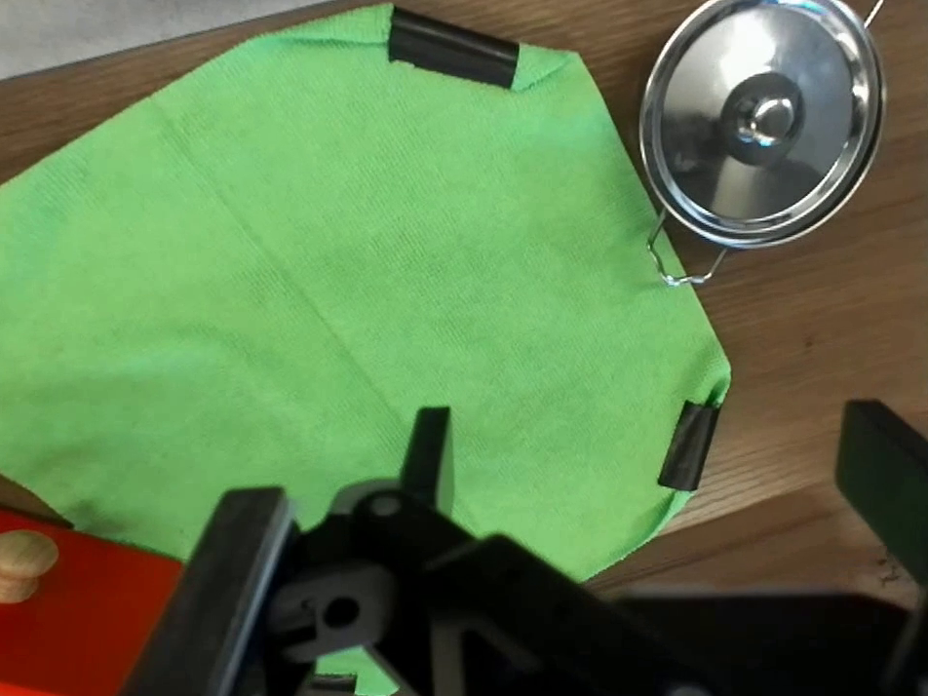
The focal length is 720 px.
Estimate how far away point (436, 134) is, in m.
0.300
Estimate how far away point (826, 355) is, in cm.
36.7
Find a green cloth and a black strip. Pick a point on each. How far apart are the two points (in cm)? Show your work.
Green cloth: at (327, 247), depth ≈ 30.5 cm
Black strip: at (439, 47), depth ≈ 28.9 cm
Offset in the image plane ≈ 9.3 cm
Depth offset = 30.5 - 28.9 = 1.6 cm
Distance = √(offset in the image plane² + depth offset²) = √(9.3² + 1.6²) = 9.4 cm
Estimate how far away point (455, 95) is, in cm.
29.8
